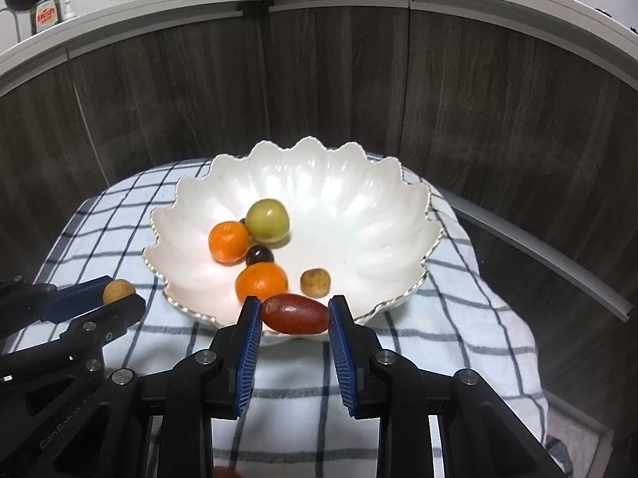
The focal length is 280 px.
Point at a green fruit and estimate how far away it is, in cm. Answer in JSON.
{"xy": [268, 224], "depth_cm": 28.7}
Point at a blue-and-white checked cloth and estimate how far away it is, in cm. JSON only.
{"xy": [296, 446], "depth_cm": 15.8}
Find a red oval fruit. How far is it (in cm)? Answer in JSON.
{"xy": [289, 313], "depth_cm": 11.1}
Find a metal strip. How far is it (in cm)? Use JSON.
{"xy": [516, 237], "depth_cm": 38.2}
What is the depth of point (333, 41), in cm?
46.0
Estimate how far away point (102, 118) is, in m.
0.431
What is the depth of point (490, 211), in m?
0.409
